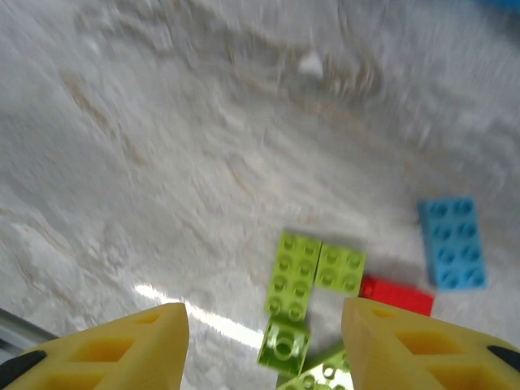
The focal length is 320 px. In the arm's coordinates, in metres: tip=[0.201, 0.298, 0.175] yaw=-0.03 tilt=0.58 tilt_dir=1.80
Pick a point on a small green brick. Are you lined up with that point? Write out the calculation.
Small green brick: pixel (298, 251)
Spot straight below the gripper: (296, 265)
Gap right in the picture: about 0.003 m
Gap up in the picture: about 0.010 m
Picture right, in the arm's axes = (cos(yaw), sin(yaw)) = (cos(-0.03), sin(-0.03)) = (1.000, -0.030)
Picture up, in the arm's axes = (-sin(yaw), cos(yaw)) = (0.030, 1.000)
Move = gap right * picture right + gap up * picture up = 0.003 * (1.000, -0.030) + 0.010 * (0.030, 1.000) = (0.003, 0.010) m
New position = tip + move = (0.201, 0.298) + (0.003, 0.010) = (0.204, 0.308) m
Distance to move = sqrt(0.003^2 + 0.010^2) = 0.010 m
Lined up (within 0.02 m)? 0.010 < 0.02, so yes
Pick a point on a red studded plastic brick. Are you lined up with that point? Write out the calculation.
Red studded plastic brick: pixel (405, 296)
Spot straight below the gripper: (296, 265)
Gap right in the picture: about 0.073 m
Gap up in the picture: about -0.019 m
Picture right, in the arm's axes = (cos(yaw), sin(yaw)) = (cos(-0.03), sin(-0.03)) = (1.000, -0.030)
Picture up, in the arm's axes = (-sin(yaw), cos(yaw)) = (0.030, 1.000)
Move = gap right * picture right + gap up * picture up = 0.073 * (1.000, -0.030) + (-0.019) * (0.030, 1.000) = (0.072, -0.021) m
New position = tip + move = (0.201, 0.298) + (0.072, -0.021) = (0.273, 0.277) m
Distance to move = sqrt(0.072^2 + (-0.021)^2) = 0.075 m
Lined up (within 0.02 m)? 0.075 >= 0.02, so no
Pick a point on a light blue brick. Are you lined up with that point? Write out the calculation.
Light blue brick: pixel (448, 219)
Spot straight below the gripper: (296, 265)
Gap right in the picture: about 0.107 m
Gap up in the picture: about 0.031 m
Picture right, in the arm's axes = (cos(yaw), sin(yaw)) = (cos(-0.03), sin(-0.03)) = (1.000, -0.030)
Picture up, in the arm's axes = (-sin(yaw), cos(yaw)) = (0.030, 1.000)
Move = gap right * picture right + gap up * picture up = 0.107 * (1.000, -0.030) + 0.031 * (0.030, 1.000) = (0.108, 0.028) m
New position = tip + move = (0.201, 0.298) + (0.108, 0.028) = (0.309, 0.326) m
Distance to move = sqrt(0.108^2 + 0.028^2) = 0.112 m
Lined up (within 0.02 m)? 0.112 >= 0.02, so no
